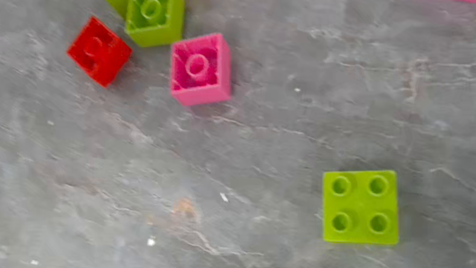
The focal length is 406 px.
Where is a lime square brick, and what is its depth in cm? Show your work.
Position in the image: (359, 207)
Edges: (359, 171), (361, 243)
Apparent size = √((361 - 359)² + (243 - 171)²) = 72 px
Actual size ≈ 3.2 cm
Distance = focal length × actual size / apparent size = 406 × 3.2 / 72 = 18.0 cm
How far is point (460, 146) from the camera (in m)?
0.196
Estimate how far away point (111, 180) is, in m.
0.274
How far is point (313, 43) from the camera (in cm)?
23.7
